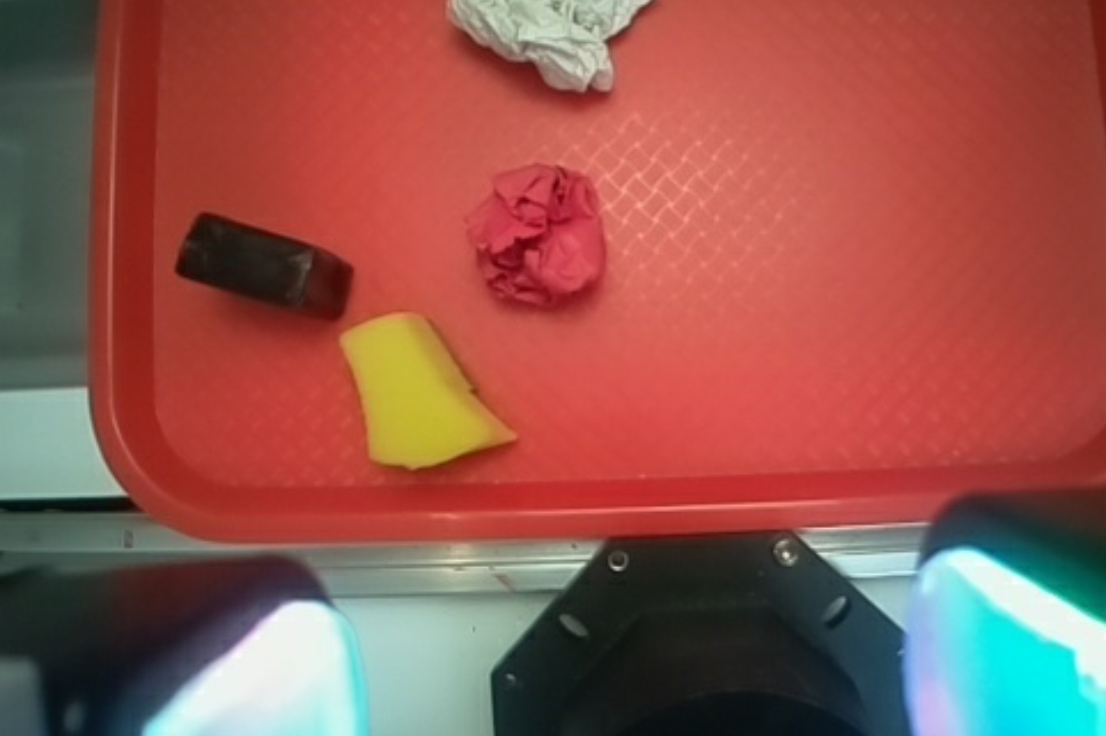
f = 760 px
Prompt: Longest visible extent of the box in millimetres? Just the number.
Response: 55

Prompt: Find the true width of the box. I need it in millimetres. Just the number.
Response: 22

Prompt: Next, the distance between the box near (265,262) and the counter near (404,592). I need it in millimetres. Just the number.
Response: 130

Prompt: Pick the nearer of the box and the counter.
Response: box

